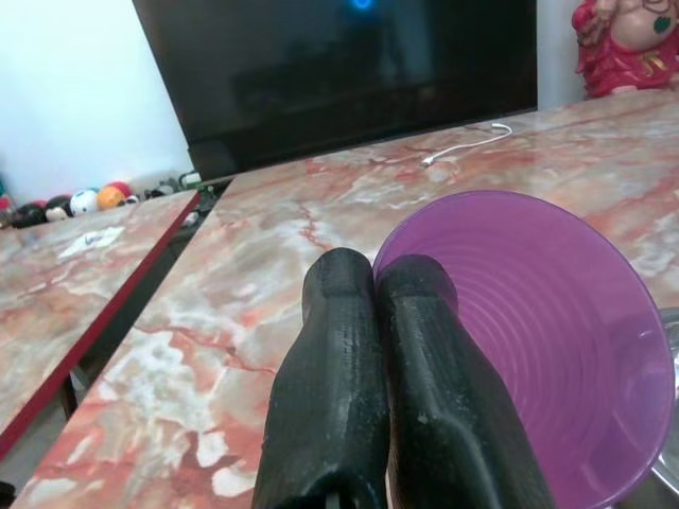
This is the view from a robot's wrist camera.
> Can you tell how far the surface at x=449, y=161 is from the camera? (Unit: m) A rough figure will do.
0.71 meters
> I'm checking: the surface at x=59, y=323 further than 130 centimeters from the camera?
nope
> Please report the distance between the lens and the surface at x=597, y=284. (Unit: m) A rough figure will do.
0.12 meters
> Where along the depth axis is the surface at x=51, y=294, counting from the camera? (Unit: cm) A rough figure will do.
62 centimeters
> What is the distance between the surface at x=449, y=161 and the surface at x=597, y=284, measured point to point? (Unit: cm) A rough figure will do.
62 centimeters
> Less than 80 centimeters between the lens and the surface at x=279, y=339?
yep
